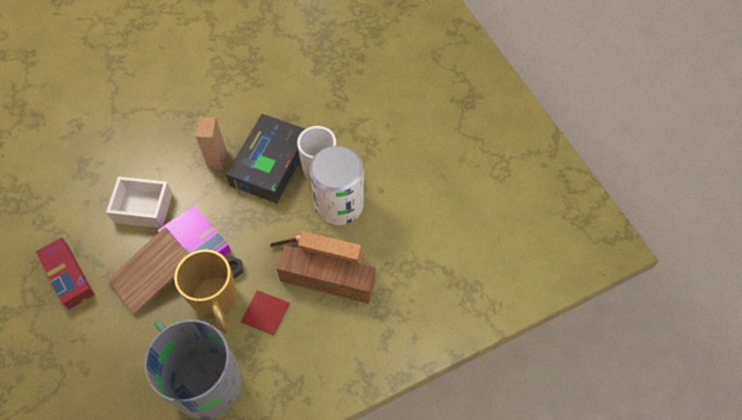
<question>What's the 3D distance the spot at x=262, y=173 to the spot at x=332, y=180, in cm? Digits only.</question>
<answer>14</answer>
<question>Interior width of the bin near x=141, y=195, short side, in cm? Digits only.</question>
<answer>5</answer>
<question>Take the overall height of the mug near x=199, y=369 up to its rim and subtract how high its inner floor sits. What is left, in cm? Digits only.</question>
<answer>12</answer>
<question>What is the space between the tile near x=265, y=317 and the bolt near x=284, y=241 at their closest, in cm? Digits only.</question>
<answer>7</answer>
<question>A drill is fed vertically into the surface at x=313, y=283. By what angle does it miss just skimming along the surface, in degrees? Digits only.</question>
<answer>0</answer>
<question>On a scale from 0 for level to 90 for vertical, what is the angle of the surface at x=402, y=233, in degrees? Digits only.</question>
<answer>0</answer>
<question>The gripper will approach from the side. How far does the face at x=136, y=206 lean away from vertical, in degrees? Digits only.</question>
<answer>90</answer>
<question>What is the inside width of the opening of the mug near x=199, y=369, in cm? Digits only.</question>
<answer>9</answer>
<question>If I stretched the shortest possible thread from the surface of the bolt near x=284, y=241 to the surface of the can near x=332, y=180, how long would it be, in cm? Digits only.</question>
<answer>4</answer>
